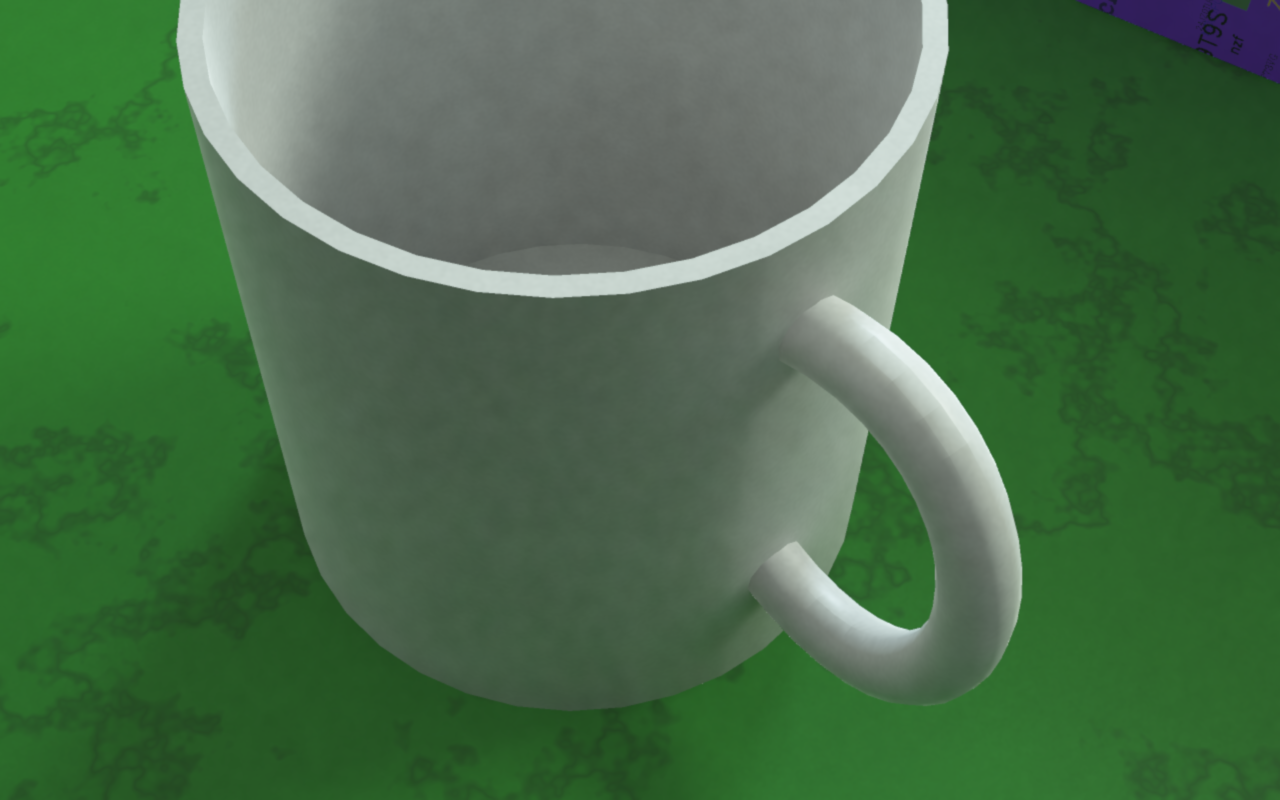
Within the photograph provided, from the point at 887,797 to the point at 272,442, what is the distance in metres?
0.115

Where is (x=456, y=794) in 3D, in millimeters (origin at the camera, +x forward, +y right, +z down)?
(254, -27, 57)

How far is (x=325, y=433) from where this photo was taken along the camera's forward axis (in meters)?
0.224

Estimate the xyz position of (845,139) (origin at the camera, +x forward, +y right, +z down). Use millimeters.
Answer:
(252, 30, -38)

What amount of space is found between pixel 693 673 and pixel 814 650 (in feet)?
0.086

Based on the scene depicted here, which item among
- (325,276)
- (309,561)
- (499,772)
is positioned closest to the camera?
(325,276)

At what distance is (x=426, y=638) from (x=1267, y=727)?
0.126 metres

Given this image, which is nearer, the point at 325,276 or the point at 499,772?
the point at 325,276

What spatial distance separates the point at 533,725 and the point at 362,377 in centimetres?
7.8

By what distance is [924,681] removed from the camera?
8.60 inches

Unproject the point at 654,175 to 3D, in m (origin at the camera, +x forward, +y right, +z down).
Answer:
(0.293, 0.002, -0.038)

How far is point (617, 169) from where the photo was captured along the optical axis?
11.59 inches

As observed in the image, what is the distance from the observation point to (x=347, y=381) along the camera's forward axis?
0.682 feet

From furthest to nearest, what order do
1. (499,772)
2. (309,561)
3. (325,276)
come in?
(309,561), (499,772), (325,276)

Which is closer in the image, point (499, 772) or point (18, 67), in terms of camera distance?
point (499, 772)

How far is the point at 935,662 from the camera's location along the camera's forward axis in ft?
0.700

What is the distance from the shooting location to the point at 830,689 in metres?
0.265

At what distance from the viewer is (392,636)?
10.30 inches

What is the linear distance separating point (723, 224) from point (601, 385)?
0.105m

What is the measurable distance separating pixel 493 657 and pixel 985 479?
88mm

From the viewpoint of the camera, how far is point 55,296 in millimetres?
307

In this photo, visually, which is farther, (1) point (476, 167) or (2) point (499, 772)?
(1) point (476, 167)

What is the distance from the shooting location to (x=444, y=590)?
23.9 centimetres
